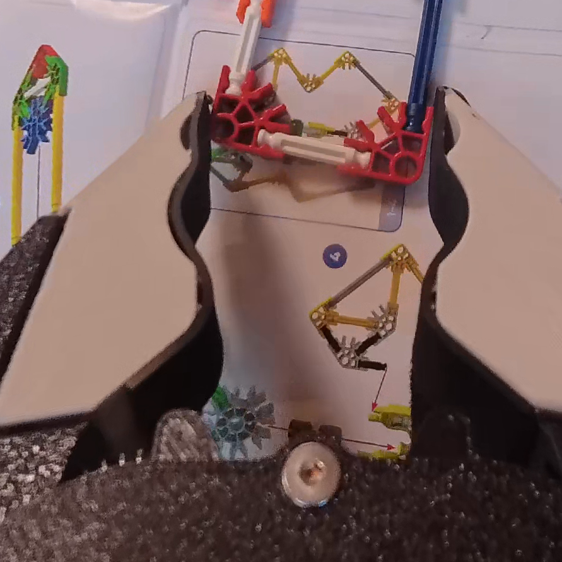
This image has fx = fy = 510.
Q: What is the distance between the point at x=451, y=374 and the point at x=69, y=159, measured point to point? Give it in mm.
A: 130
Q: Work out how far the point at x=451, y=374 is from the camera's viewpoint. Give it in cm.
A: 7.4
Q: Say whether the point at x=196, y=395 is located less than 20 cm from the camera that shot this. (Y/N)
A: Y
